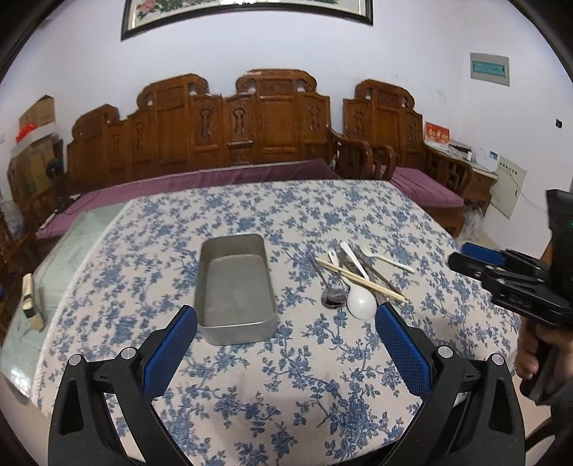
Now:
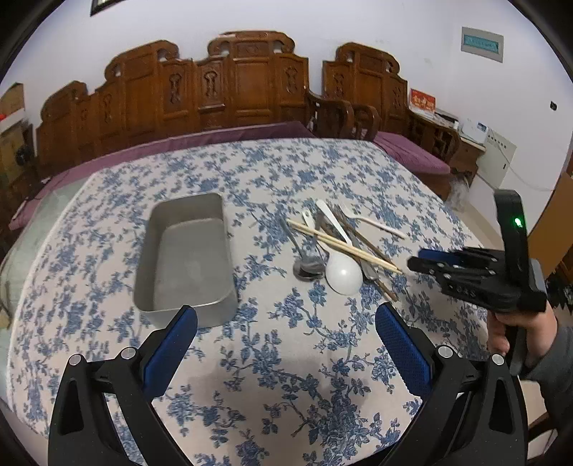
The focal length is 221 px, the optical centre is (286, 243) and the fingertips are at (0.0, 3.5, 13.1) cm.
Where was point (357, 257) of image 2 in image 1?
[373, 290]
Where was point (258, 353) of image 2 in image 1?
[293, 362]
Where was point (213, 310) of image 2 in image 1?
[256, 329]
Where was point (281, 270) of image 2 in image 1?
[311, 299]
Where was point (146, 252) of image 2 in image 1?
[199, 280]
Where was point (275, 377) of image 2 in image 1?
[306, 381]
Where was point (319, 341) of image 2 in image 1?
[341, 355]
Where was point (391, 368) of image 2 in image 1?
[397, 377]
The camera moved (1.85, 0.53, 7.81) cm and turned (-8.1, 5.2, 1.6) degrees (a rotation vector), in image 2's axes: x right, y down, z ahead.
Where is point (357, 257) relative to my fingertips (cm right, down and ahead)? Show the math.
In image 1: (373, 290)
Lens distortion: small
With the camera's turn undone = (373, 290) rotated by (8.1, -5.2, -1.6) degrees = (350, 255)
Parallax in x = 350 − 357 = -7 px, too small to triangulate
Depth by eye ≈ 31.8 cm
Right of the camera ≈ 10.7 cm
Down from the camera ≈ 2.1 cm
From the fingertips = (right, down, depth) − fingertips = (10.7, 2.1, 31.8) − (0.0, 3.5, 13.1) = (10.7, -1.4, 18.7) cm
Would closing now pinch that exact spot? no
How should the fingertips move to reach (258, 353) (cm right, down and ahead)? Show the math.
In image 1: (293, 362)
Lens distortion: too large to triangulate
Depth by eye ≈ 22.4 cm
Right of the camera ≈ -3.1 cm
Down from the camera ≈ 12.2 cm
From the fingertips = (right, down, depth) − fingertips = (-3.1, 12.2, 22.4) − (0.0, 3.5, 13.1) = (-3.1, 8.7, 9.3) cm
Would closing now pinch that exact spot? no
